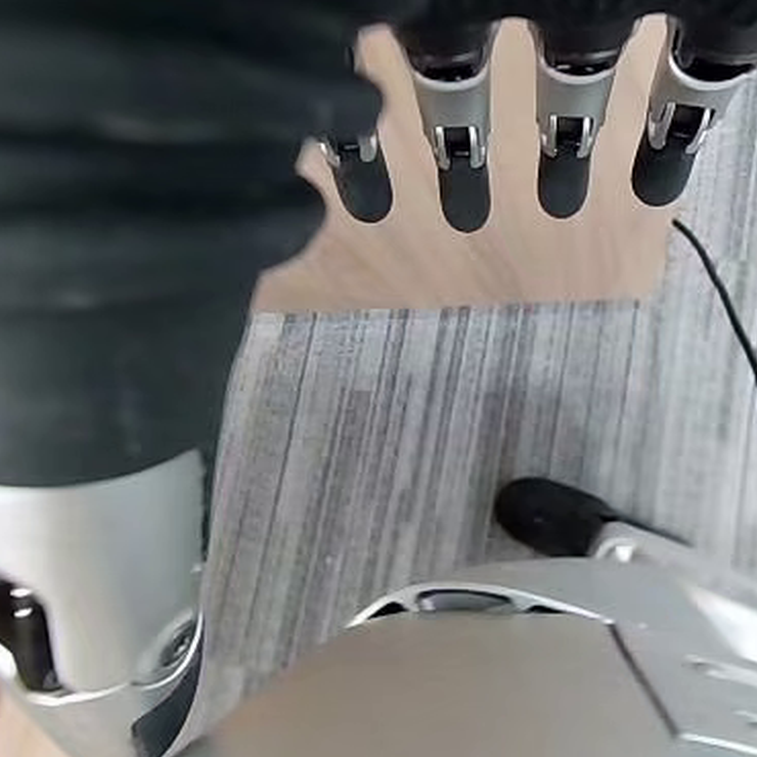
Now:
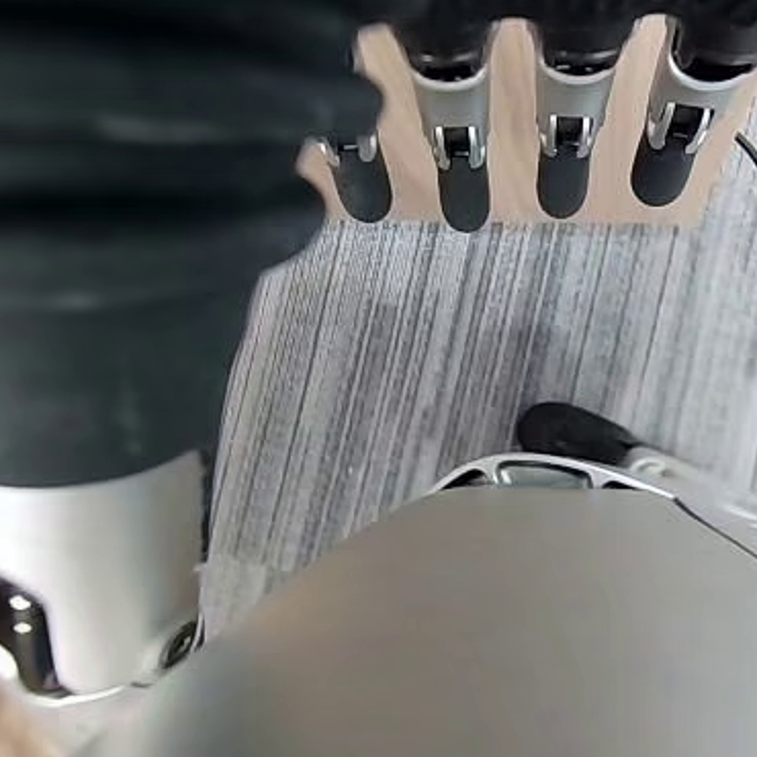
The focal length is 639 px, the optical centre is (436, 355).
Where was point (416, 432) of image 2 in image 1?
[393, 516]
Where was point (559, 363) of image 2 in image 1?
[533, 438]
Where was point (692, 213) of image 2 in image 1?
[652, 286]
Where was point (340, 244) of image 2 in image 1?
[313, 334]
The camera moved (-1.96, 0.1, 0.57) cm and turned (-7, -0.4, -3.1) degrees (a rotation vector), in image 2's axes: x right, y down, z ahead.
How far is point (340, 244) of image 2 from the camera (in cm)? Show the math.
Same point in image 1: (313, 334)
Lens distortion: small
Without the rotation = (313, 334) rotated by (7, 0.4, 3.1) degrees = (320, 249)
Shift in x = 320 − 340 = -20 px
Pixels from centre = 320 − 436 = -116 px
Depth = (focal length × move right − pixels from centre × move ahead) / shift = (639 × (-1.96) − (-116) × 0.57) / (-20) = (-1252.44 − (-66.12)) / (-20) = -1186.32 / (-20) = 59.3 cm
